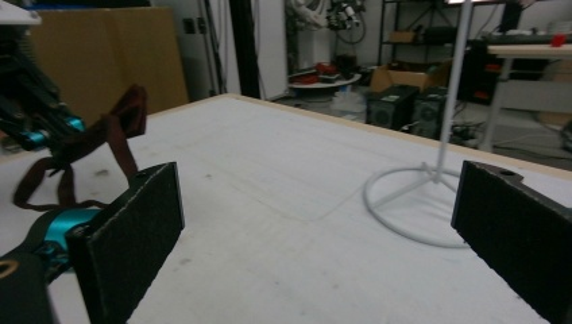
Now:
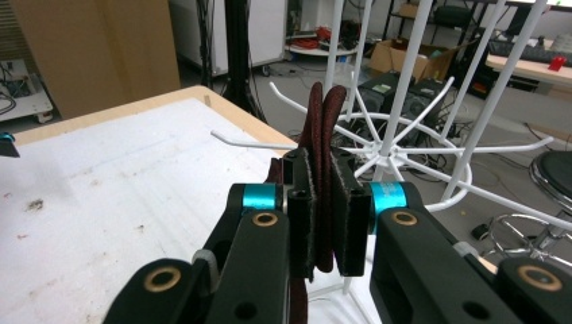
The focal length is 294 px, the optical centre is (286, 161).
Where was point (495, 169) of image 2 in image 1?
hidden
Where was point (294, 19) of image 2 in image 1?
[293, 60]
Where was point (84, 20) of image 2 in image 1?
[105, 75]
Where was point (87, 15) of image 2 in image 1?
[107, 70]
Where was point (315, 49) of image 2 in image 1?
[316, 83]
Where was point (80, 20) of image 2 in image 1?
[101, 75]
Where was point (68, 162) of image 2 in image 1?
hidden
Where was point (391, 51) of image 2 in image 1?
[390, 73]
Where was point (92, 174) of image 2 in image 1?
[148, 150]
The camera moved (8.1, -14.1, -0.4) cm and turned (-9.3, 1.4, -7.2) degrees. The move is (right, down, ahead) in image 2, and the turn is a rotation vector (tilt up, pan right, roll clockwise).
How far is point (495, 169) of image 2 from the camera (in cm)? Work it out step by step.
Match in image 1: hidden, so can't triangulate
Depth by eye ≈ 168.3 cm
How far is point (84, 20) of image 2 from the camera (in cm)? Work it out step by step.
Match in image 1: (105, 75)
Lens distortion: small
Without the rotation = (105, 75) rotated by (9.3, -1.4, 7.2) degrees = (98, -7)
Shift in y = -7 − 20 = -27 px
Pixels from centre = -7 − 161 = -168 px
Depth = (focal length × move down − pixels from centre × move ahead) / shift = (294 × (-14.1) − (-168) × (-0.4)) / (-27) = (-4145.4 − 67.2) / (-27) = -4212.6 / (-27) = 156.0 cm
